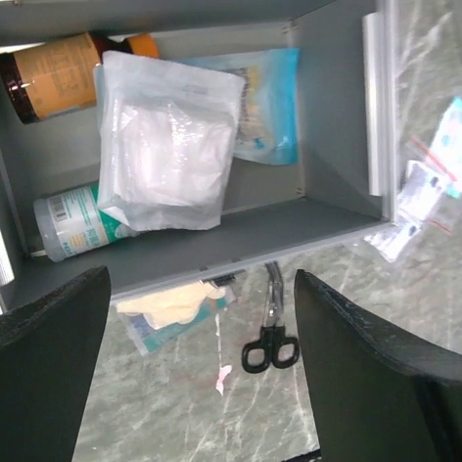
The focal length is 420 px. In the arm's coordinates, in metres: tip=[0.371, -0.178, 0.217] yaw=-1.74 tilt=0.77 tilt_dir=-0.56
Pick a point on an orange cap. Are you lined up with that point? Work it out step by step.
Orange cap: pixel (142, 43)
Going straight down, the gripper lands at: (134, 217)
Gap right in the image: about 0.010 m
Gap up in the image: about 0.114 m
Image right, in the arm's axes = (cos(yaw), sin(yaw)) = (cos(-1.74), sin(-1.74)) = (-0.168, -0.986)
Image up, in the arm's axes = (-sin(yaw), cos(yaw)) = (0.986, -0.168)
Move = gap right * image right + gap up * image up = 0.010 * (-0.168, -0.986) + 0.114 * (0.986, -0.168) = (0.111, -0.029) m
Goal = tip + move = (0.371, -0.178) + (0.111, -0.029) = (0.482, -0.207) m
Length of the move = sqrt(0.111^2 + (-0.029)^2) = 0.115 m
Lined up (within 0.02 m)? 0.115 >= 0.02, so no
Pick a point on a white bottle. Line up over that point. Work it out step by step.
White bottle: pixel (79, 229)
Going straight down, the gripper lands at: (134, 217)
Gap right in the image: about -0.035 m
Gap up in the image: about -0.009 m
Image right, in the arm's axes = (cos(yaw), sin(yaw)) = (cos(-1.74), sin(-1.74)) = (-0.168, -0.986)
Image up, in the arm's axes = (-sin(yaw), cos(yaw)) = (0.986, -0.168)
Move = gap right * image right + gap up * image up = -0.035 * (-0.168, -0.986) + (-0.009) * (0.986, -0.168) = (-0.003, 0.036) m
Goal = tip + move = (0.371, -0.178) + (-0.003, 0.036) = (0.368, -0.142) m
Length of the move = sqrt((-0.003)^2 + 0.036^2) = 0.036 m
Already lined up (within 0.02 m)? 0.036 >= 0.02, so no
